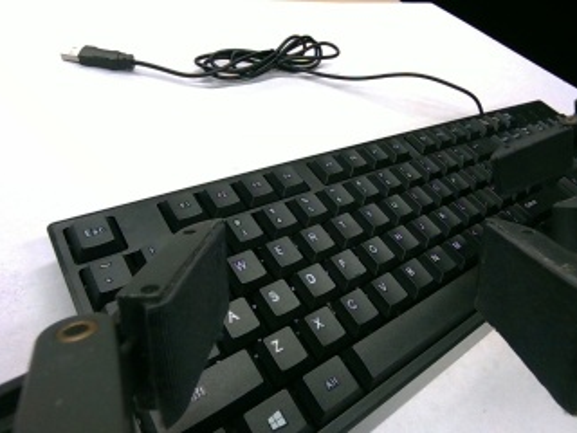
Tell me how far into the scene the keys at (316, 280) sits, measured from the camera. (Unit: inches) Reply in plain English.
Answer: The distance from the camera to the keys at (316, 280) is 6.7 inches.
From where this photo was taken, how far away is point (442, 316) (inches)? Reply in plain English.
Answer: Looking through the camera, point (442, 316) is about 6.8 inches away.
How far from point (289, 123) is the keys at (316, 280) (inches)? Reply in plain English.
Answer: Measured point to point, the keys at (316, 280) and point (289, 123) are 6.0 inches apart.
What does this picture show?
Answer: It shows a black wired keyboard on a white surface, with its USB cable bundled behind it and dark gripper fingers in the foreground.
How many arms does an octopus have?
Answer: An octopus has eight arms.
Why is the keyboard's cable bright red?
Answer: The cable isn't red; it is black.
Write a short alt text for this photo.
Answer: A robot gripper reaches over a black computer keyboard with a coiled cable on a white table.
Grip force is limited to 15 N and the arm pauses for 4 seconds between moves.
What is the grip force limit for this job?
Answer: The grip force limit is 15 N.
